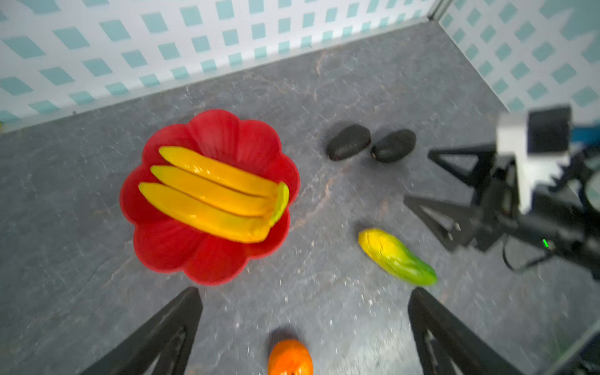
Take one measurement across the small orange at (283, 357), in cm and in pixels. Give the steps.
True size ≈ 5.5 cm
Edges: (269, 357), (310, 357)
Apparent size = 310 − 269 = 41 px
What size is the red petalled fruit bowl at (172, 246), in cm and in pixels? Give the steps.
True size ≈ 24.0 cm
Edges: (186, 274), (232, 114)
Apparent size = √((232 − 186)² + (274 − 114)²) = 166 px
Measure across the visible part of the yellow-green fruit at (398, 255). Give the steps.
True size ≈ 4.6 cm
Edges: (386, 271), (406, 247)
Apparent size = √((406 − 386)² + (271 − 247)²) = 31 px
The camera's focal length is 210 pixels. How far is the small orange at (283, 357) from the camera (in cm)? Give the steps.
Distance from the camera = focal length × true size ÷ apparent size = 210 × 5.5 ÷ 41 = 28.2 cm
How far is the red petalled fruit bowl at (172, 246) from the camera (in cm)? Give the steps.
Distance from the camera = focal length × true size ÷ apparent size = 210 × 24.0 ÷ 166 = 30.4 cm
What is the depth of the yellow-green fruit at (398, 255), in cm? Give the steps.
Distance from the camera = focal length × true size ÷ apparent size = 210 × 4.6 ÷ 31 = 31.2 cm
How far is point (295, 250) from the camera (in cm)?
35.1
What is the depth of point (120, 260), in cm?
31.5
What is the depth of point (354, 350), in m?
0.316
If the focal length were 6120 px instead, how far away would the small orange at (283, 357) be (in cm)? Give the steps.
Distance from the camera = focal length × true size ÷ apparent size = 6120 × 5.5 ÷ 41 = 821.0 cm
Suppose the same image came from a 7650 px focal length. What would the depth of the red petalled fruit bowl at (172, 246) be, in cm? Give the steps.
Distance from the camera = focal length × true size ÷ apparent size = 7650 × 24.0 ÷ 166 = 1106.0 cm
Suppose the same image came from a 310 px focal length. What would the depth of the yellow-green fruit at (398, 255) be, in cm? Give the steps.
Distance from the camera = focal length × true size ÷ apparent size = 310 × 4.6 ÷ 31 = 46.0 cm
